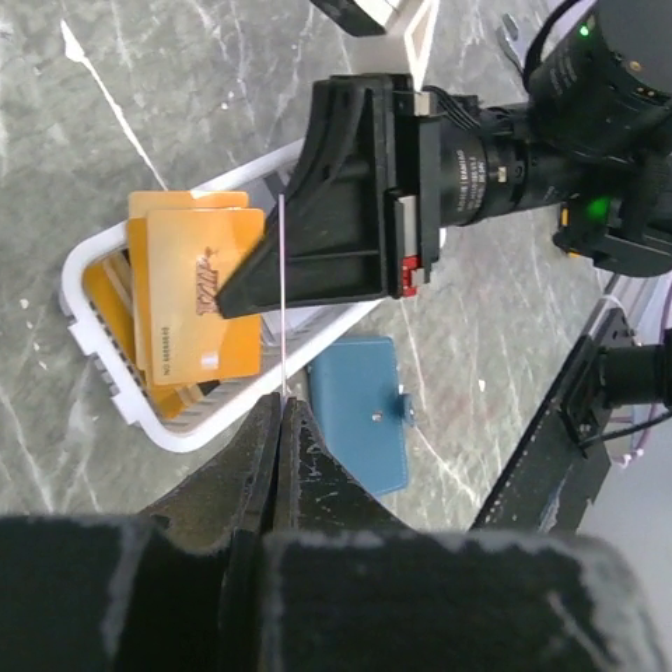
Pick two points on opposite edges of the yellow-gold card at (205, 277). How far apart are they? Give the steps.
Actual size ≈ 8.4 cm
Edge pixels: (205, 209), (205, 380)
Size in pixels = 380 - 209 = 171 px
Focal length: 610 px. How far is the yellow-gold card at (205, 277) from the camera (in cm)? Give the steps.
Depth = focal length × actual size / size in pixels = 610 × 8.4 / 171 = 30.0 cm
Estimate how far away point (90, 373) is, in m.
0.29
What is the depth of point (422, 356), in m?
0.47
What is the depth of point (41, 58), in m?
0.30
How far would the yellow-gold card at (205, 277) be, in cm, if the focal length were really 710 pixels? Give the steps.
Depth = focal length × actual size / size in pixels = 710 × 8.4 / 171 = 34.9 cm
